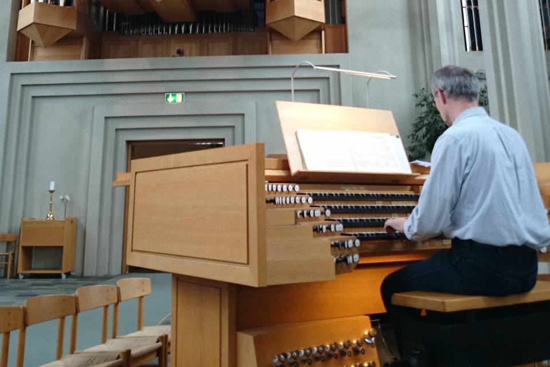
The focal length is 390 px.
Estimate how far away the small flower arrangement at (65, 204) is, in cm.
638.7
